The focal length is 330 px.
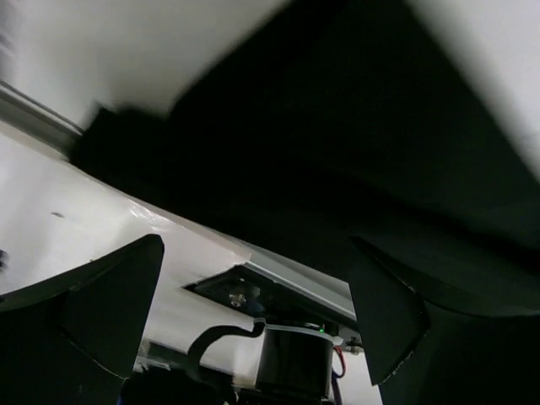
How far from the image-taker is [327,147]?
12.4cm

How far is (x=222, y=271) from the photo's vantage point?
0.818 ft

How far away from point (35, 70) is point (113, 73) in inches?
1.35

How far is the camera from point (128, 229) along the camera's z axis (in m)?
0.219

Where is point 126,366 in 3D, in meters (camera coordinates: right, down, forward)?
(-0.048, 0.056, 0.113)

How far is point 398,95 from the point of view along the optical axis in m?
0.102

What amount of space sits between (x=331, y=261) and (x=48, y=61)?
14.9 centimetres

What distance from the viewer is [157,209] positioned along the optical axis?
0.620 feet

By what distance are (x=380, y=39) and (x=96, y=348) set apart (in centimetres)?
11.8

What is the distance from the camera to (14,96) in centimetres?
14.3

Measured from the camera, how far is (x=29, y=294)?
0.080 metres

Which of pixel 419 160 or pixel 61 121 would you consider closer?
pixel 419 160

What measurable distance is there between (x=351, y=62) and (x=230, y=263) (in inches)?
6.63

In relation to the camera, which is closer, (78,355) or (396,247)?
(78,355)

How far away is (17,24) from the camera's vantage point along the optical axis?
11.3 cm

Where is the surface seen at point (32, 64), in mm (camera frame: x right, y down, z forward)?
(-89, -54, 126)

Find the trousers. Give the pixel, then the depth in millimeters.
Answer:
(337, 126), 116 millimeters

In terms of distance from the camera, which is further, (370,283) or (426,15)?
(370,283)
